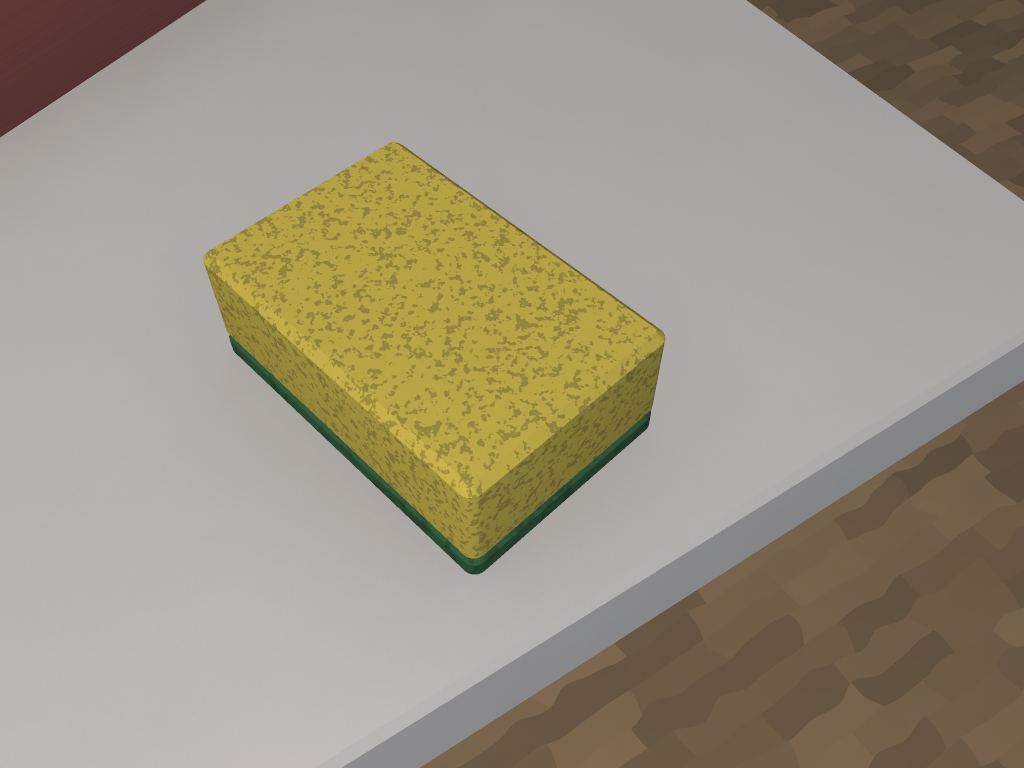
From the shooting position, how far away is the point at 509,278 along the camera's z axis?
0.213 metres

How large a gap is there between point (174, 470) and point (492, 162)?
0.400 ft

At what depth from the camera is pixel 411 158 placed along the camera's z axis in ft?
0.775

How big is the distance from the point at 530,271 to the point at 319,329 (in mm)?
45

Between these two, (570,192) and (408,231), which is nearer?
(408,231)

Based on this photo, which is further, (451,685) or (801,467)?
(801,467)

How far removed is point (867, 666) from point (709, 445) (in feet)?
2.436

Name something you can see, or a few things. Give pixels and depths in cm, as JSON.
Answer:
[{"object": "sponge", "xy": [438, 349], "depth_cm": 20.2}]

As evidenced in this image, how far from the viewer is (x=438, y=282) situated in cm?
21.3

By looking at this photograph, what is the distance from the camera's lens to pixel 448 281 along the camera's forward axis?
0.698ft

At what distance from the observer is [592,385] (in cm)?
19.7

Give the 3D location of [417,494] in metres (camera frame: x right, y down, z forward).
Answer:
(-0.019, 0.022, 0.202)

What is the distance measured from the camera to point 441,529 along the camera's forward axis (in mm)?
204

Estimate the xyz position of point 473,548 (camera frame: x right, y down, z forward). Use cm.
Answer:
(-0.7, 3.2, 19.9)

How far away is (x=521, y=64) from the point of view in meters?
0.312

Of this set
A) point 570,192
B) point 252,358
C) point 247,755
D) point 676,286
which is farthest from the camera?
point 570,192

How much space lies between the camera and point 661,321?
9.84 inches

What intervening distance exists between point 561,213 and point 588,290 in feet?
0.219
